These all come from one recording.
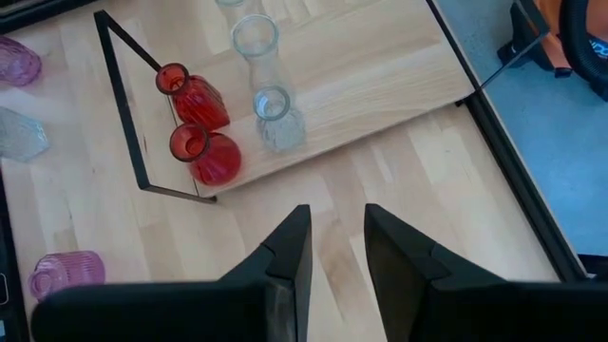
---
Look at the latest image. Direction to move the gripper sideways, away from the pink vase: right.
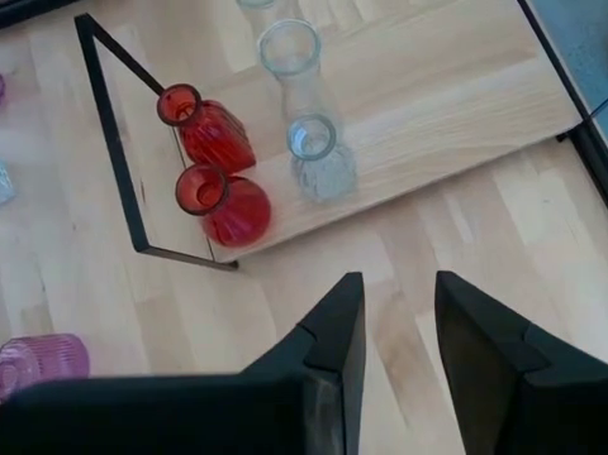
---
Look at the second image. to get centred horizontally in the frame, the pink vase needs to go right.
